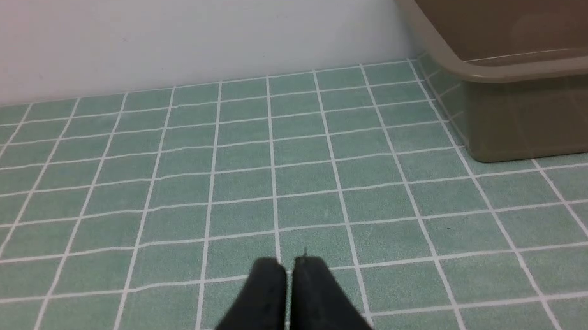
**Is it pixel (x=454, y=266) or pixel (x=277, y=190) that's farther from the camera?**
pixel (x=277, y=190)

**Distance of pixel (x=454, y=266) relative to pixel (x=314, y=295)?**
10.8 in

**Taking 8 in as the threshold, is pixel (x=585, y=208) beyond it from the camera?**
yes

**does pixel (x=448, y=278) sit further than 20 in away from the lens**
no

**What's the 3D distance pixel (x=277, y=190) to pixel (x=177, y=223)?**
3.0 in

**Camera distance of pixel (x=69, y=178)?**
18.5 in

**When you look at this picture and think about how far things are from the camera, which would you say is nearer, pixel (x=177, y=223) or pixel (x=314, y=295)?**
pixel (x=314, y=295)

